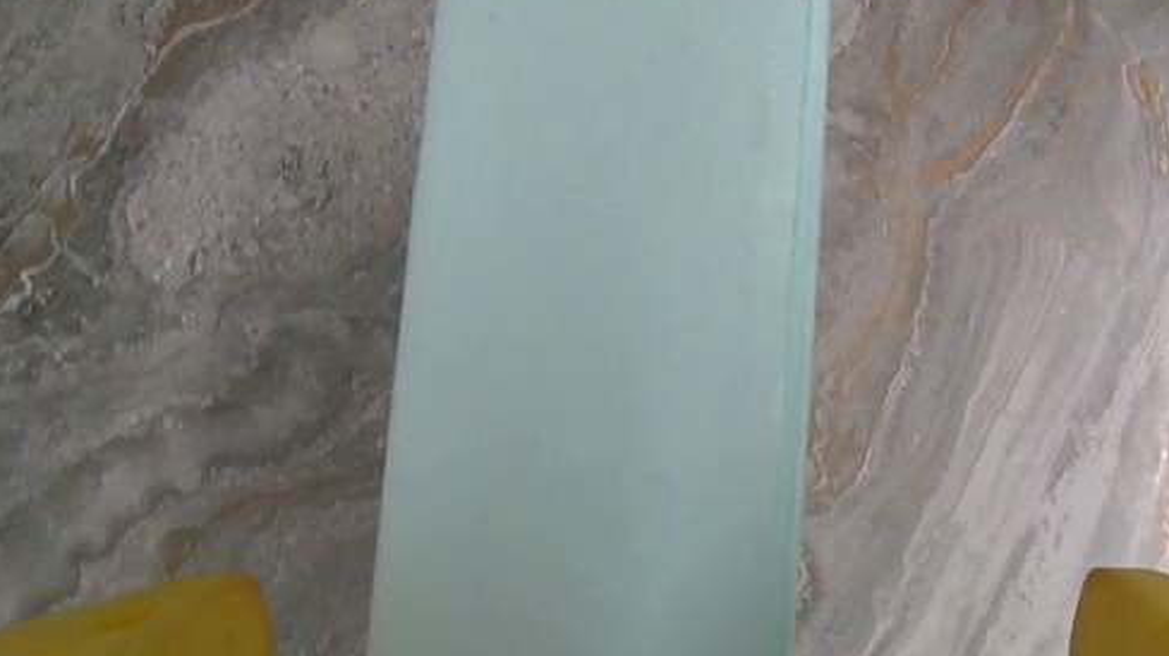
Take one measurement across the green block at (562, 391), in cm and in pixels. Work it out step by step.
Actual size ~ 4.0 cm
Endpoints: (397, 378), (805, 411)
Size in pixels = sqrt((805 - 397)**2 + (411 - 378)**2) = 409 px
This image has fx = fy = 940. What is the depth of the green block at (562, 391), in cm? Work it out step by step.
Depth = focal length * actual size / size in pixels = 940 * 4.0 / 409 = 9.2 cm
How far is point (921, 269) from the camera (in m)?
0.196
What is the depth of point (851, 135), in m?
0.200
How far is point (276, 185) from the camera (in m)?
0.206
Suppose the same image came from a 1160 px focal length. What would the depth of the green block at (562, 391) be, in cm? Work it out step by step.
Depth = focal length * actual size / size in pixels = 1160 * 4.0 / 409 = 11.3 cm
